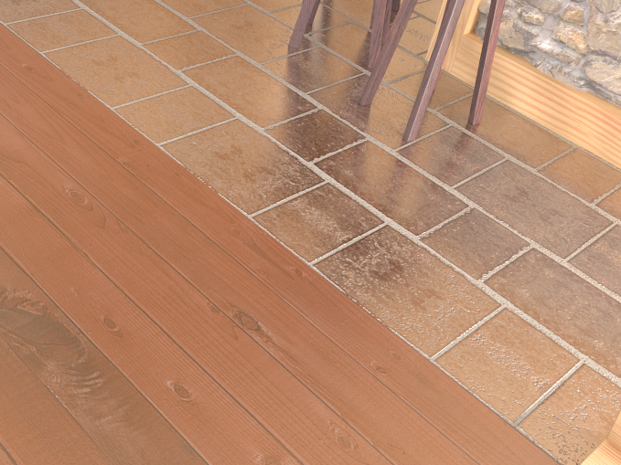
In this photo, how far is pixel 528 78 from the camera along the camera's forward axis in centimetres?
376

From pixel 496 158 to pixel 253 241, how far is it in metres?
1.27

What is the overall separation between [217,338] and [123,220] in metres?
0.60

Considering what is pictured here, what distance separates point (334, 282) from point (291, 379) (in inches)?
18.1

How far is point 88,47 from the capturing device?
3.57m

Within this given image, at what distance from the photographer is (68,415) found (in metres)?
2.05

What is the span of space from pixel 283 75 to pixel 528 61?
3.71 feet

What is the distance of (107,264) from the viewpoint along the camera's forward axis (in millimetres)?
2511

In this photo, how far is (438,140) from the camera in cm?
351

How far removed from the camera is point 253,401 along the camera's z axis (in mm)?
2205

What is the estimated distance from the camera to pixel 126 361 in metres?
2.23

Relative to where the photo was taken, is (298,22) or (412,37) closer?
(298,22)

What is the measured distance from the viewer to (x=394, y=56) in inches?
161

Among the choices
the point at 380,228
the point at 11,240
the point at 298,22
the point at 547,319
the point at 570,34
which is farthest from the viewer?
the point at 298,22

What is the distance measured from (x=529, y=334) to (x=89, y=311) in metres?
1.39

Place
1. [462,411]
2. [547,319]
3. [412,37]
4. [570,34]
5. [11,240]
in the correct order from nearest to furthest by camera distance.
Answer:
[462,411] < [11,240] < [547,319] < [570,34] < [412,37]

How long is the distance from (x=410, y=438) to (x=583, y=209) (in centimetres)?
150

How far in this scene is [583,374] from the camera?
2.54 metres

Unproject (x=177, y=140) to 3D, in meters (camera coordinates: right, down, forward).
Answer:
(-0.51, -0.36, 3.13)

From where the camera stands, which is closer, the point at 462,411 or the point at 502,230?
the point at 462,411

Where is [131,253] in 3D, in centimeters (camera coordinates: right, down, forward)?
(-57, 7, 257)

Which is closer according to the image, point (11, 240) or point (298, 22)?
point (11, 240)

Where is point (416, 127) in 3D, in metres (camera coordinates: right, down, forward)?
(0.44, -0.44, 3.43)
